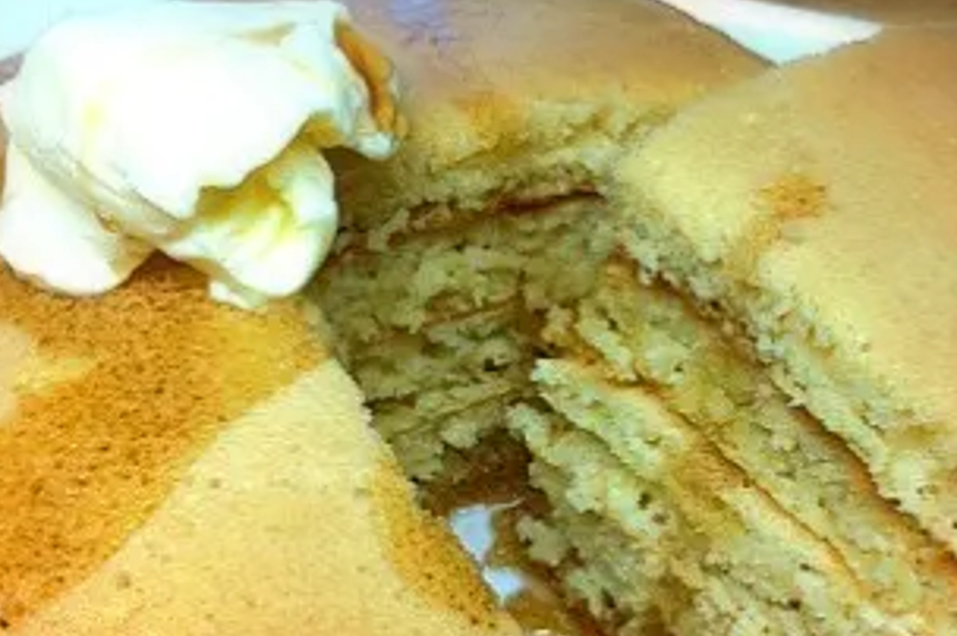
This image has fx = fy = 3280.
Distance, the stack of pancakes at (x=892, y=426) to the pat of butter at (x=187, y=143)?
A) 92 millimetres
B) 261 millimetres
C) 55 millimetres
D) 155 millimetres
=> A
Hey, how wide's the pat of butter?
A) 86 millimetres
B) 49 millimetres
=> B
How far from the camera would you say the stack of pancakes at (x=892, y=426) is?
A) 402 millimetres
B) 565 millimetres
=> A
Along the viewing direction, how far away is the pat of butter?
A) 672 millimetres
B) 1982 millimetres
C) 1154 millimetres
D) 391 millimetres
=> D
